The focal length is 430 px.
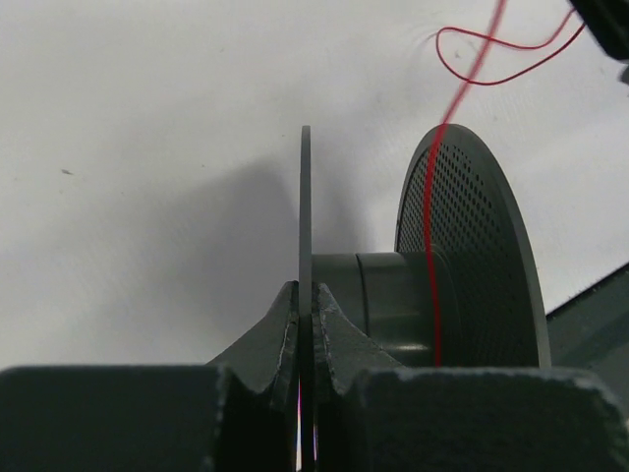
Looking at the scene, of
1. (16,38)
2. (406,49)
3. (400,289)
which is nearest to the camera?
(400,289)

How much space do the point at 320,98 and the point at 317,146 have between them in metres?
0.035

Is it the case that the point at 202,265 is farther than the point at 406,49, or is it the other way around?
the point at 406,49

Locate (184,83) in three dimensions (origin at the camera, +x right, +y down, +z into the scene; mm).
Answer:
(-92, -107, 298)

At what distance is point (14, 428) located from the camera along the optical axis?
0.097 ft

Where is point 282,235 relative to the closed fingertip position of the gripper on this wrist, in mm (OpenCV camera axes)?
(-22, -20, 168)

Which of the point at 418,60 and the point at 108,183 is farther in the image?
the point at 418,60

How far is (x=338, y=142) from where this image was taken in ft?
1.063

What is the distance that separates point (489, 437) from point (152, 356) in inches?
12.12

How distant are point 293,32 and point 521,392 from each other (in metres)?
0.326

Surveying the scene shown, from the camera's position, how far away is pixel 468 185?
158 mm

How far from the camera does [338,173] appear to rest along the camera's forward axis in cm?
32.5

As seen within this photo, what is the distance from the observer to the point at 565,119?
14.54 inches

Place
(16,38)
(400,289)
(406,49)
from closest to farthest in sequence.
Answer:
1. (400,289)
2. (16,38)
3. (406,49)

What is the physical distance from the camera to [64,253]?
0.285m

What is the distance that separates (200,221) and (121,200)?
5.4 cm

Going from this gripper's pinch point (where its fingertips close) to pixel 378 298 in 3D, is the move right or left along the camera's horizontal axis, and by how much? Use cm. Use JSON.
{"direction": "right", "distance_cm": 2.9}

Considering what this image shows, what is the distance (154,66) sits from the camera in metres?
0.293

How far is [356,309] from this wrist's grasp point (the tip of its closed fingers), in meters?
0.033

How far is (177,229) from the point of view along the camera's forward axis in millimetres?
300

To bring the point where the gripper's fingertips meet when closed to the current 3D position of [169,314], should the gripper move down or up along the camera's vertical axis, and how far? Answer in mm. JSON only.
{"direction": "down", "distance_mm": 36}

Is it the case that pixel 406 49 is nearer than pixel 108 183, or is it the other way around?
pixel 108 183

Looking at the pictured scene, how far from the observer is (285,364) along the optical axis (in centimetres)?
7.8

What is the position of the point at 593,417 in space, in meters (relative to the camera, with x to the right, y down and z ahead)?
(0.020, 0.013, 0.030)

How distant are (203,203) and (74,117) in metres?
0.101

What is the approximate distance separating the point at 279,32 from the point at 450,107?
0.480 feet

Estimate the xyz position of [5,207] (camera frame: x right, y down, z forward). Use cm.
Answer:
(-20.3, -1.8, 27.6)
